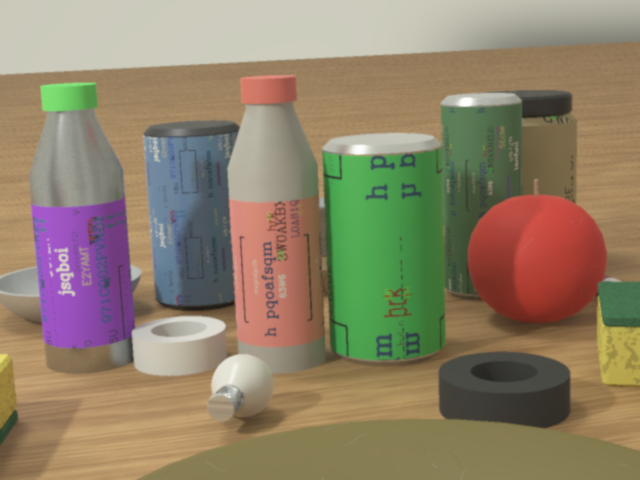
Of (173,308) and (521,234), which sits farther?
(173,308)

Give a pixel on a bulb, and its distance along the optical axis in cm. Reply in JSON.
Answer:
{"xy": [240, 388], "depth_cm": 51.6}

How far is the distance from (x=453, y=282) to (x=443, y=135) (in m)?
0.098

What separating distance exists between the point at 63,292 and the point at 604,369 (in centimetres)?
29.1

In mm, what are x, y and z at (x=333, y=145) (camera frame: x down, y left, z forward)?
(-51, -7, 594)

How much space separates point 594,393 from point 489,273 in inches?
4.86

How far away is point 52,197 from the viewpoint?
23.40 inches

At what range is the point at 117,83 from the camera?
3.648 meters

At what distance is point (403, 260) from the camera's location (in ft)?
1.928

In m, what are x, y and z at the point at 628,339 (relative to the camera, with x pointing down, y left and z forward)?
(0.050, -0.154, 0.548)

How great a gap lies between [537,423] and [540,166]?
12.34 inches

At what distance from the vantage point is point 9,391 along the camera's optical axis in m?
0.529

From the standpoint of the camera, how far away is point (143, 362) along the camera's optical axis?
23.97 inches

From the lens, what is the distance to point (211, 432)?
20.36 inches

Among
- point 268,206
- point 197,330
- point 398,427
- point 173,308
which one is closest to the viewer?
point 398,427

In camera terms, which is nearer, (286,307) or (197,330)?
(286,307)

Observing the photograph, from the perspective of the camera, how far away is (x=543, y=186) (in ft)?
2.566

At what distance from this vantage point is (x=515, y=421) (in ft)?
1.641
